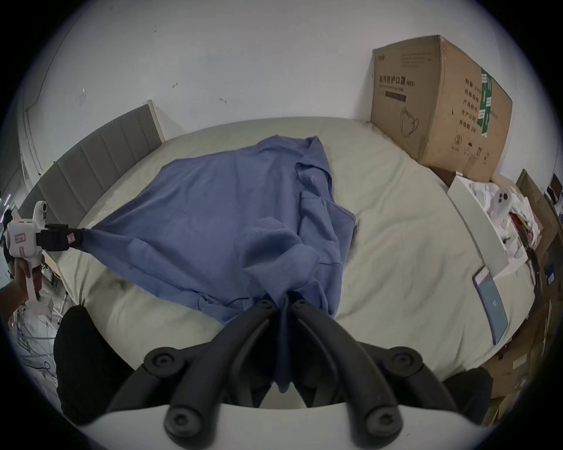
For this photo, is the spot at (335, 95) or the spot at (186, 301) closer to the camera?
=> spot at (186, 301)
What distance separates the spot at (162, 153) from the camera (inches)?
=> 28.0
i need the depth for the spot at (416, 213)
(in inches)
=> 10.5
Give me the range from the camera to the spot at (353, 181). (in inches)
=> 13.6
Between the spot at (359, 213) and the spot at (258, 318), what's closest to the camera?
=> spot at (258, 318)
